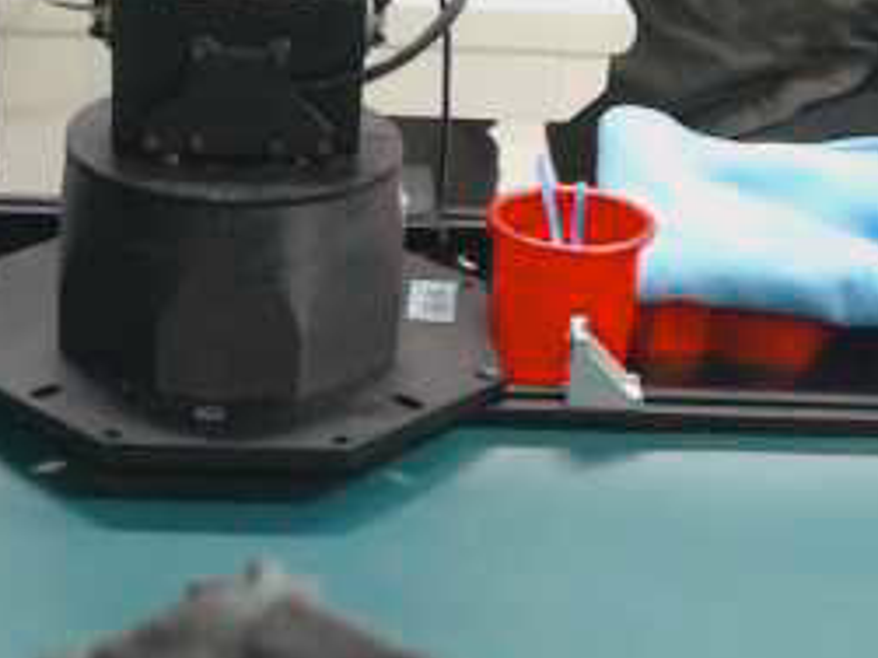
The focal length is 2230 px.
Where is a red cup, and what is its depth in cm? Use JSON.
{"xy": [568, 285], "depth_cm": 82.9}
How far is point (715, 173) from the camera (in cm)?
98.0
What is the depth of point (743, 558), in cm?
74.5
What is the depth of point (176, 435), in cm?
76.5
